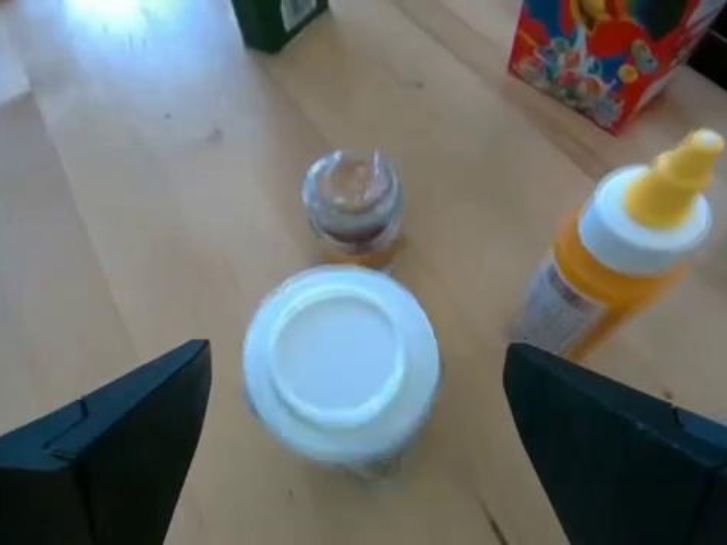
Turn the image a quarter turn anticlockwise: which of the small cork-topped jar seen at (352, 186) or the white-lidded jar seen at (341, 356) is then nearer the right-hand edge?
the white-lidded jar
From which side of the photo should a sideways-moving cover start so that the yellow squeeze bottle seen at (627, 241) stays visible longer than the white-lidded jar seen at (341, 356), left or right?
left
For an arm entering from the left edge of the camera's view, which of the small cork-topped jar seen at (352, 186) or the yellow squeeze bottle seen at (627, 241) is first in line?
the small cork-topped jar
